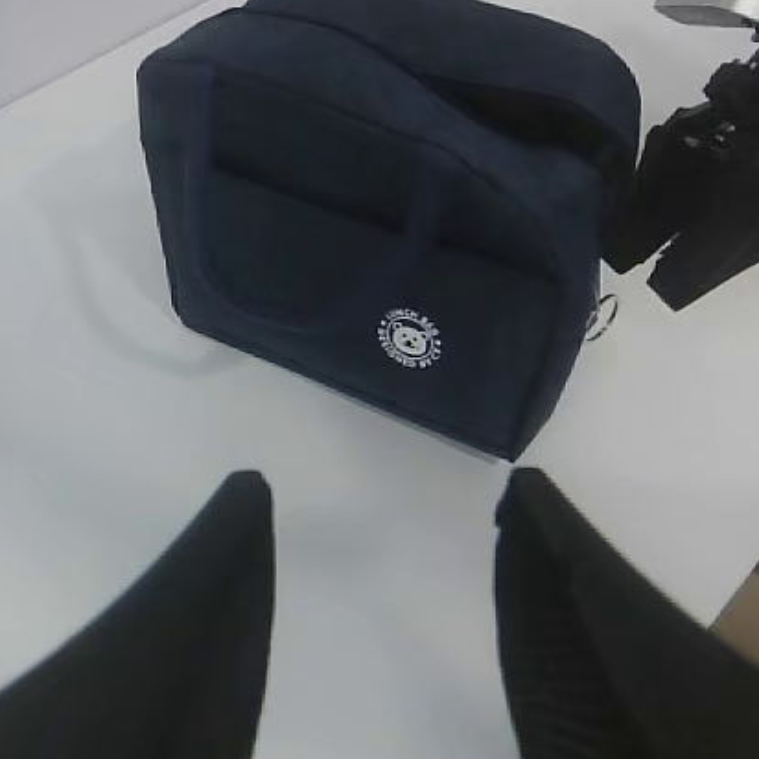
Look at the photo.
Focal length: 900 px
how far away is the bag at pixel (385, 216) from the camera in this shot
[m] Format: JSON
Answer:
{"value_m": 0.375}
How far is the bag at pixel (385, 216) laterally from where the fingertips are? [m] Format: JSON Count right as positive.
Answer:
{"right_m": 0.004}
